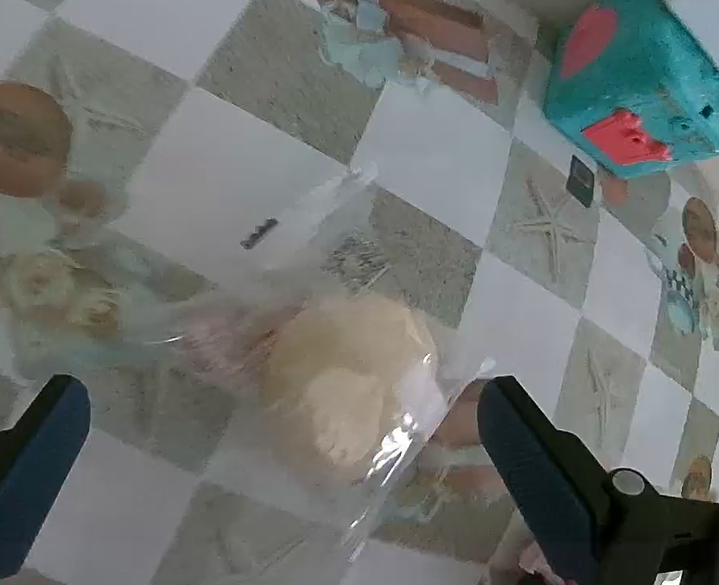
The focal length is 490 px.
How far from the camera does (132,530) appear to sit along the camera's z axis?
0.453ft

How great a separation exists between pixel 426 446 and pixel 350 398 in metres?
0.070

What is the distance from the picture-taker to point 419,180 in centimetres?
19.3

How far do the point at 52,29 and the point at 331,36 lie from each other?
115mm

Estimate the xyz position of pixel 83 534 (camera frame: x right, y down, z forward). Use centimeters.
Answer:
(-8.9, 8.6, 13.1)

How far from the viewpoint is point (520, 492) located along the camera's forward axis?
93 mm

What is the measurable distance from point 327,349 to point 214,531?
8.3 centimetres

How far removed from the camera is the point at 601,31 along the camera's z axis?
187 millimetres

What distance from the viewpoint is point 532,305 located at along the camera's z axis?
20.9 cm

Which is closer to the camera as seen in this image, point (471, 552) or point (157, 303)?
point (157, 303)

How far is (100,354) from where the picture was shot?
14.0cm

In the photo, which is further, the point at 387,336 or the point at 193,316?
the point at 193,316

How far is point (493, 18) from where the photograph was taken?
8.77 inches

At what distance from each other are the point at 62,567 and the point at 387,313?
0.141 metres

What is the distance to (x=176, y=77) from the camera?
15.7 cm

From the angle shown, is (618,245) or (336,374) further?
(618,245)

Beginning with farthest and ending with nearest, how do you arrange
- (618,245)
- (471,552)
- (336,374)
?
1. (618,245)
2. (471,552)
3. (336,374)

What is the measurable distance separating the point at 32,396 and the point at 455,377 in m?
0.156

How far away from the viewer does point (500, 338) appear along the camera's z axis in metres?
0.201

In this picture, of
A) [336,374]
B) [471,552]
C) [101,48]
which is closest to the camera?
[336,374]

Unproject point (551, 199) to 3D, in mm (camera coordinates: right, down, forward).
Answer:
(95, -43, 222)

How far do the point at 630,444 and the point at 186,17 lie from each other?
30.3 cm

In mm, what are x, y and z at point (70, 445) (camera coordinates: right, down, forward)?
(-61, 35, 89)
